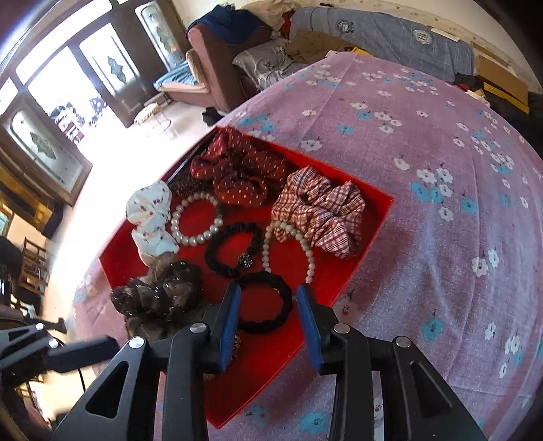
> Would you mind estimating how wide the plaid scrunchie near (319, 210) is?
7.9 centimetres
